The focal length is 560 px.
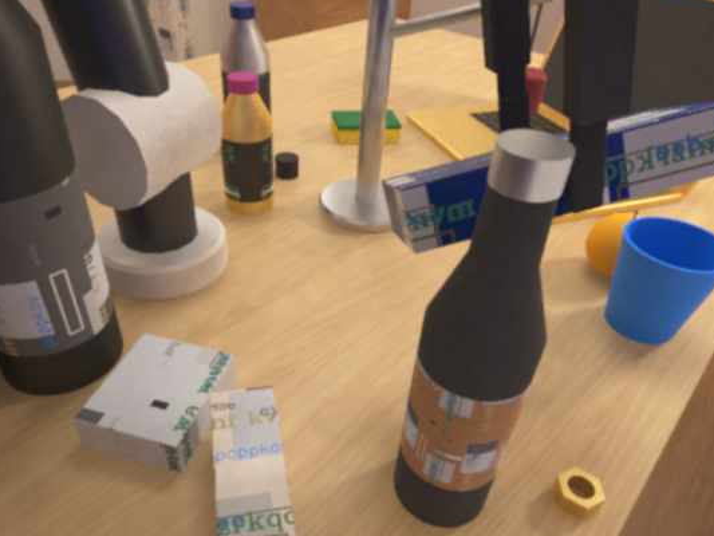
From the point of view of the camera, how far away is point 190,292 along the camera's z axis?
19.46 inches

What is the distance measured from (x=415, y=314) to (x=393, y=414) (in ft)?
0.39

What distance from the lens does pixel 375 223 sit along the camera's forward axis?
597 mm

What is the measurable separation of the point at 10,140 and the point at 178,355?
0.571ft

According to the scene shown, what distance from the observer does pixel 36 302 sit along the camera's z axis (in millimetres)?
349

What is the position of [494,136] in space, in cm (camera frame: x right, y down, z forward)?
(19.5, -18.5, 81.5)

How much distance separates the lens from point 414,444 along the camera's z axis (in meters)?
0.31

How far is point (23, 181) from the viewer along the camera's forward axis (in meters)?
0.31

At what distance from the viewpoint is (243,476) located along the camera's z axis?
0.30 meters

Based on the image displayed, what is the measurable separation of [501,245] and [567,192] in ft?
0.29

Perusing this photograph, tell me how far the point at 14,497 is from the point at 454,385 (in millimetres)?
276

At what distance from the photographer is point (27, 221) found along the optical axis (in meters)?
0.32

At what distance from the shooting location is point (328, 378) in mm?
427

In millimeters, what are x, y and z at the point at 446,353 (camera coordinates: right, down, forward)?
(42, 40, 261)
